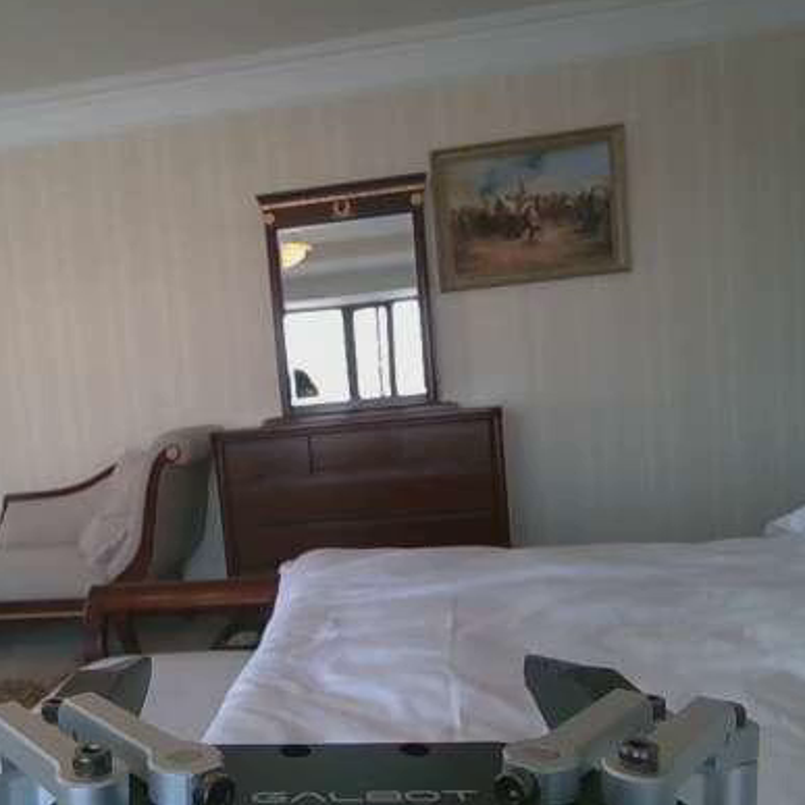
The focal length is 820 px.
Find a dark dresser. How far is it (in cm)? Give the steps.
Position in the image: (404, 475)
Endpoints: (222, 502), (505, 471)
Apparent size = √((505 - 222)² + (502 - 471)²) = 285 px
True size ≈ 114.0 cm
Distance = focal length × true size / apparent size = 820 × 114.0 / 285 = 328.0 cm
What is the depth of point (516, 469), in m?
3.65
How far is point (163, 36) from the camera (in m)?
3.29
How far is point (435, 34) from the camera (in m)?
3.47
